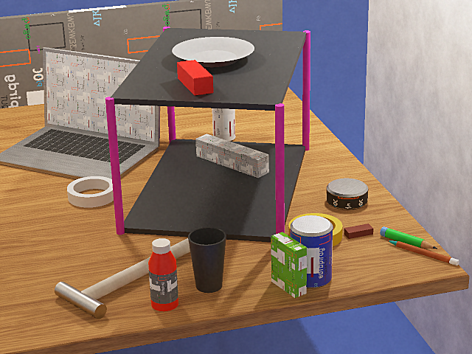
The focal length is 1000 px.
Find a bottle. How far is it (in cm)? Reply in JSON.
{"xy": [163, 276], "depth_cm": 166.8}
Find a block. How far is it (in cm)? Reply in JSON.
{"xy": [358, 231], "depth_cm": 191.3}
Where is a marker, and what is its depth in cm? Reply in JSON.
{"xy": [425, 252], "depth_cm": 184.0}
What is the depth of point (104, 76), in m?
2.33
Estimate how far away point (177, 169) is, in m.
2.19
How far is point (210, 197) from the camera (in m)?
2.06
